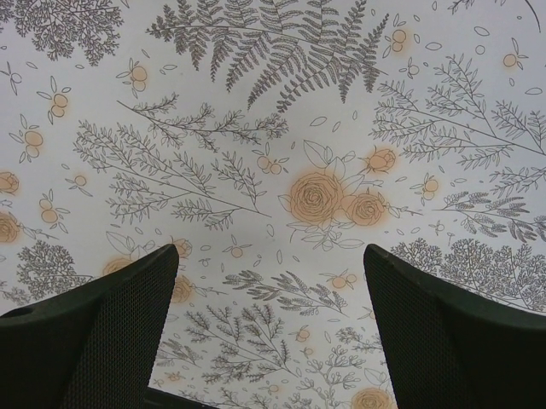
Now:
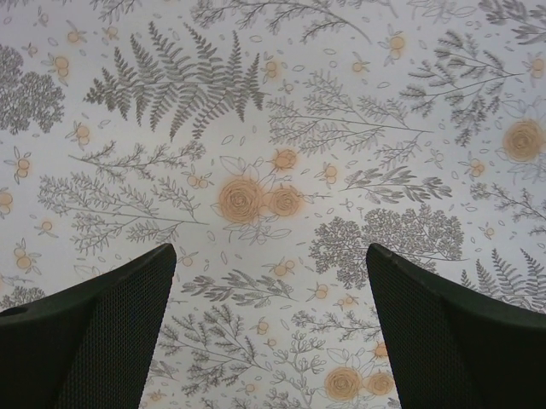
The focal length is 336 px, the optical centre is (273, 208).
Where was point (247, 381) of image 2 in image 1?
[273, 381]
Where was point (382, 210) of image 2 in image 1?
[475, 242]
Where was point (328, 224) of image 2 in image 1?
[409, 244]
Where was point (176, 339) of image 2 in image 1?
[206, 328]
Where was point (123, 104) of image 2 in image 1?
[196, 47]
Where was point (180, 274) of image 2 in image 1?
[225, 265]
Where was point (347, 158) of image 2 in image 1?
[456, 173]
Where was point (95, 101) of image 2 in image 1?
[162, 37]
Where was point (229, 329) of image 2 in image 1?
[267, 330]
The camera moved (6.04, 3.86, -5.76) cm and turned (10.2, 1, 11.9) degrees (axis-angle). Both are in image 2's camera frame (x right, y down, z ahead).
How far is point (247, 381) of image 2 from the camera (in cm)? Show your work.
Same point in image 1: (273, 381)
Lens distortion: small
Corrected for the turn = (273, 381) rotated by (-10.2, -1, -11.9) degrees = (313, 461)
Disparity in y = 461 - 381 = 80 px
Pixels from centre = 461 - 208 = 253 px
Depth = (focal length * move down - pixels from centre * move ahead) / disparity = (336 * 3.86 - 253 * (-5.76)) / 80 = (1296.96 - (-1457.28)) / 80 = 2754.24 / 80 = 34.4 cm
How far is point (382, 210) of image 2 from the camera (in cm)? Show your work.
Same point in image 1: (475, 242)
Lens distortion: small
Corrected for the turn = (475, 242) rotated by (-10.2, -1, -11.9) degrees = (481, 260)
Disparity in x = 481 - 382 = 99 px
Pixels from centre = 481 - 273 = 208 px
Depth = (focal length * move right - pixels from centre * move ahead) / disparity = (336 * 6.04 - 208 * (-5.76)) / 99 = (2029.44 - (-1198.08)) / 99 = 3227.52 / 99 = 32.6 cm
